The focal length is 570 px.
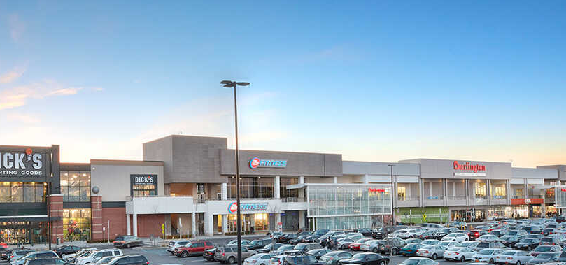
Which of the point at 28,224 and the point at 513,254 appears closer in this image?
the point at 513,254

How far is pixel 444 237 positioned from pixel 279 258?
25738 millimetres

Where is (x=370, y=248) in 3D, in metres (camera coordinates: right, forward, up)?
(8.42, 53.99, -11.18)

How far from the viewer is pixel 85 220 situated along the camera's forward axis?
8020 centimetres

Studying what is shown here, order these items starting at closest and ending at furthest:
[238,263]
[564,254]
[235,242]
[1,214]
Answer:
[238,263] < [564,254] < [235,242] < [1,214]

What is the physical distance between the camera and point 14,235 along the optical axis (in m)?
74.6

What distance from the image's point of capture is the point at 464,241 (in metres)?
53.6

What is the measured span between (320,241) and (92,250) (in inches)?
987

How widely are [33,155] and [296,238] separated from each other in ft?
123

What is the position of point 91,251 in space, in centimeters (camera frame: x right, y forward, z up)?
(-1600, 4777, -995)

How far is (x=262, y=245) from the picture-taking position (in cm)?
5478

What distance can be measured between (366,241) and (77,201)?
44.2m

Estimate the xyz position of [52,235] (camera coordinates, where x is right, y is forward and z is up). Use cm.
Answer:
(-3063, 7636, -1372)

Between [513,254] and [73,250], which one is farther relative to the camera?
[73,250]

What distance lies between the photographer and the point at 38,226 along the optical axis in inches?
3014

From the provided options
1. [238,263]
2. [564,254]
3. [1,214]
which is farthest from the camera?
[1,214]

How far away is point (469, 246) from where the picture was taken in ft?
158

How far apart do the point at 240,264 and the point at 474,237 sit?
163 feet

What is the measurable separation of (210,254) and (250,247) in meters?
5.35

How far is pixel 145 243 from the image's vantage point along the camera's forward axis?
7249cm

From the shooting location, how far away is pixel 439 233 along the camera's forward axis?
224 ft

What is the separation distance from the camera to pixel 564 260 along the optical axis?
38.7 meters
